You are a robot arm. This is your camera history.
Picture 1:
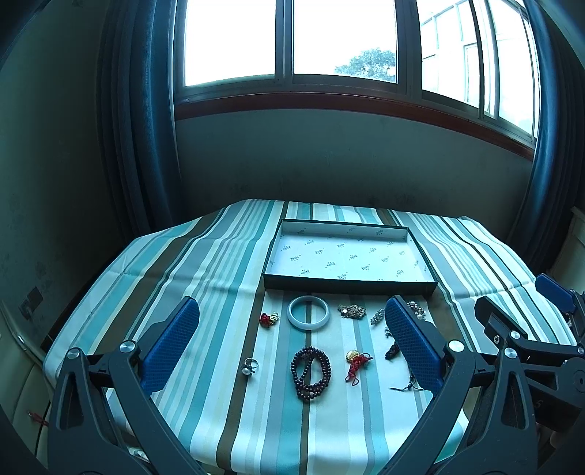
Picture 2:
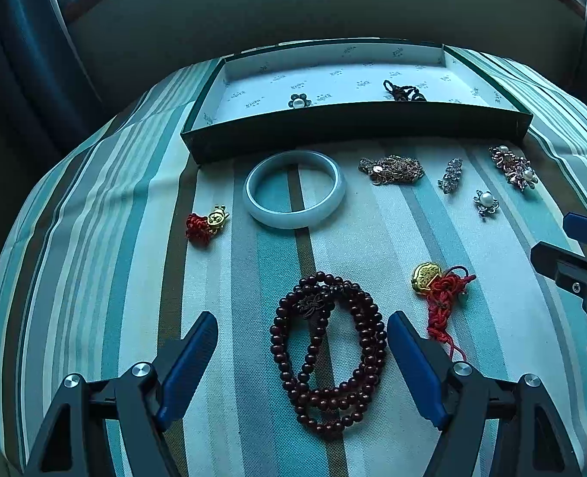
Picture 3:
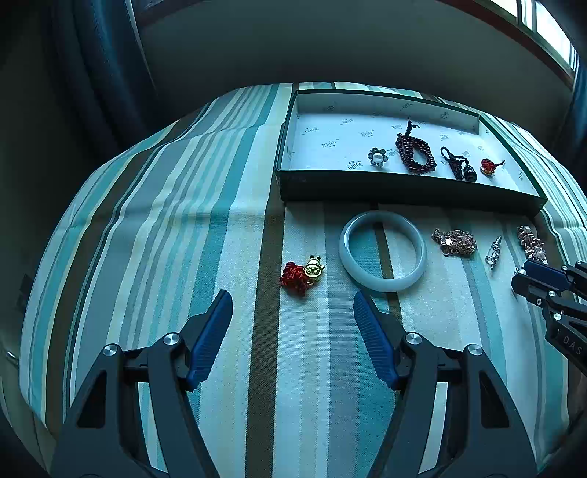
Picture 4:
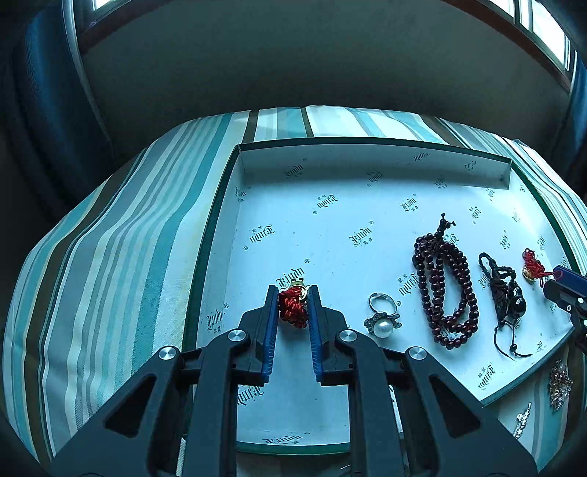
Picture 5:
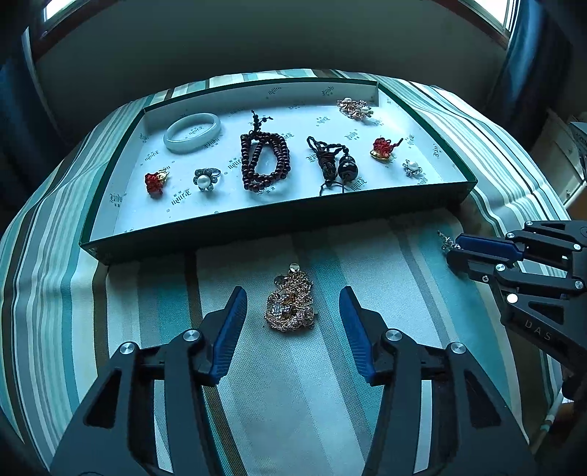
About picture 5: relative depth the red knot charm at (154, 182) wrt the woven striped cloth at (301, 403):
6.5 cm.
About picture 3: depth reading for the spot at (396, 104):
28.6 cm.
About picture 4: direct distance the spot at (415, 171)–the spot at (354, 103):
48.2 cm.
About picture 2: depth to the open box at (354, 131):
19.8 cm.
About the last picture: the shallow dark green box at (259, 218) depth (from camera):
13.3 cm.
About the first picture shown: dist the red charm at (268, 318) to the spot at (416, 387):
24.9 cm.
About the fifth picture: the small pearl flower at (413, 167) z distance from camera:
19.4 cm.
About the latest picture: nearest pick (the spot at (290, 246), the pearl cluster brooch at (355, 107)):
The spot at (290, 246).
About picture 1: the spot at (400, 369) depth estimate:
25.4 cm.
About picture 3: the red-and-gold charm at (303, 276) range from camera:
14.8 cm.
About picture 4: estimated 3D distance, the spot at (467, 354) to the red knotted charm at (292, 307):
11.9 cm.
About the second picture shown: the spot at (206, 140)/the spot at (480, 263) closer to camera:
The spot at (480, 263).
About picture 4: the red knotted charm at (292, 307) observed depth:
11.5 cm.
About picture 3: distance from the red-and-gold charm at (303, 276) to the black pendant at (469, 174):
22.1 cm.
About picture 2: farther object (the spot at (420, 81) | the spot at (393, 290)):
The spot at (420, 81).
